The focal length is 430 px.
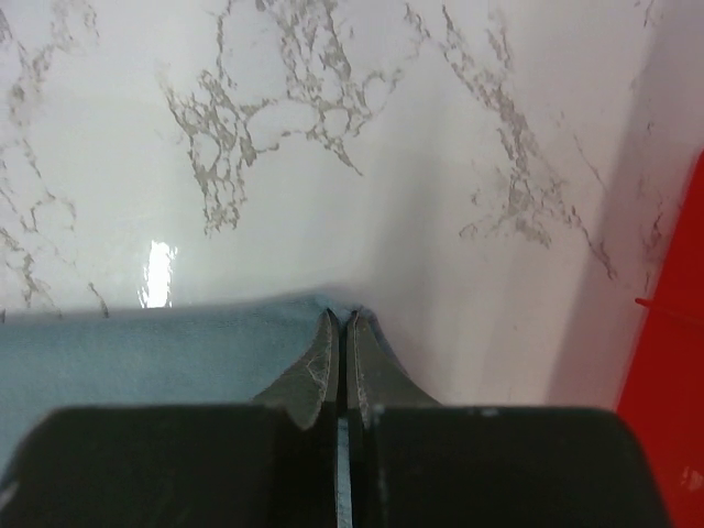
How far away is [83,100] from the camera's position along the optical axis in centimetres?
14.0

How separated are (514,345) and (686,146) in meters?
0.092

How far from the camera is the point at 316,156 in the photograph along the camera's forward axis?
0.145 meters

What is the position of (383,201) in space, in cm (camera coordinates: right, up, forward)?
(1.1, 2.2, 14.9)

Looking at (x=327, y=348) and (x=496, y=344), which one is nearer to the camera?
(x=327, y=348)

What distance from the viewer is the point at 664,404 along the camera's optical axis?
0.135 m

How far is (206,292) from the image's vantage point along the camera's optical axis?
15.2cm

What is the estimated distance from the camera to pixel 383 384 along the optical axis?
0.282ft

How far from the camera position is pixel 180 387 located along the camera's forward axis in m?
0.155

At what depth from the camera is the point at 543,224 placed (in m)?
0.152

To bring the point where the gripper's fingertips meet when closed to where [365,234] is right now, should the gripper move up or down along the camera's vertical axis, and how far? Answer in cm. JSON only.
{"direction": "up", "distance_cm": 3.1}

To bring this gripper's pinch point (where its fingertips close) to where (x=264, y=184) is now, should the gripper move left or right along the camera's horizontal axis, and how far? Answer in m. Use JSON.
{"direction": "left", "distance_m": 0.027}

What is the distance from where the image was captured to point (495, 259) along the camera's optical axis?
0.153m

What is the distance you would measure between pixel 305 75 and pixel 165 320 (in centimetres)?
9.7

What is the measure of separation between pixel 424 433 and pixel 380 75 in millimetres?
133

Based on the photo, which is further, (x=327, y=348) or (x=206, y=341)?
(x=206, y=341)

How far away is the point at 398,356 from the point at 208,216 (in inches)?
3.32

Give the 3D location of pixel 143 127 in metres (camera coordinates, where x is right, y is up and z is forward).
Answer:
(-0.069, 0.046, 0.142)

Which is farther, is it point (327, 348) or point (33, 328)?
point (33, 328)

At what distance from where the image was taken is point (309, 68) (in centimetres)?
14.1

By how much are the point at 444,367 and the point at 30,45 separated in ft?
0.580

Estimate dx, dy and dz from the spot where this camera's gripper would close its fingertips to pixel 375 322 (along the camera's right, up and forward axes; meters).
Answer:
(0.011, 0.000, 0.006)

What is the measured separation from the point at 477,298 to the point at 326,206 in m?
0.064

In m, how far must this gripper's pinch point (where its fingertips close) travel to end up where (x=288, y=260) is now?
0.030

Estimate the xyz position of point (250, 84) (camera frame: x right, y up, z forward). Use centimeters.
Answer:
(-3.3, 6.0, 14.1)
